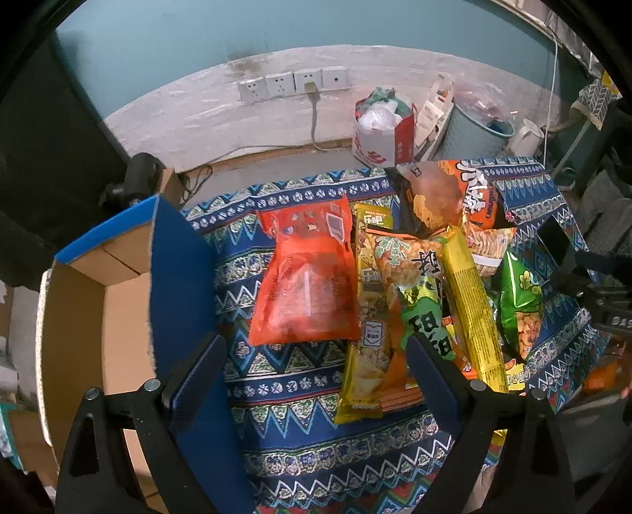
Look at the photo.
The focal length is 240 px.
- Can the camera see the green bag right now? Return JSON.
- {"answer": true}
- I'd like the distance from the camera to the spot at (381, 108). Give it in centimeters. Return JSON.
- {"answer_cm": 55.9}
- Point to a long yellow packet. Return JSON.
- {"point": [470, 301]}
- Could you estimate how far the grey bin is from the camera? Give it in centimeters. Return JSON.
- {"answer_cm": 54.0}
- Camera-to-orange-red bag seen at (304, 277) range? Give it in centimeters. Return JSON.
- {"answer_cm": 20.5}
- Give the depth of the spot at (423, 226) relative to the camera. Give it in centimeters. Return JSON.
- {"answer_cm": 22.2}
